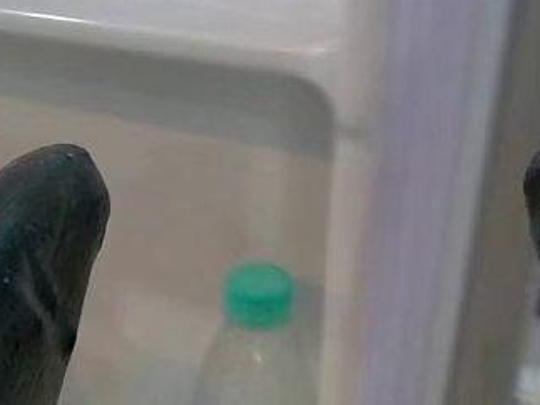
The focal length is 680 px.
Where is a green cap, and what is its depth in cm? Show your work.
Position in the image: (258, 285)
Opposite edges: (224, 296), (291, 296)
Size in the image = 291 − 224 = 67 px
Physical size ≈ 2.7 cm
Depth = focal length × physical size / size in the image = 680 × 2.7 / 67 = 27.4 cm
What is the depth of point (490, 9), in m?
0.193
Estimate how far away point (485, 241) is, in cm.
23.7
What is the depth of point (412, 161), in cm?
20.9
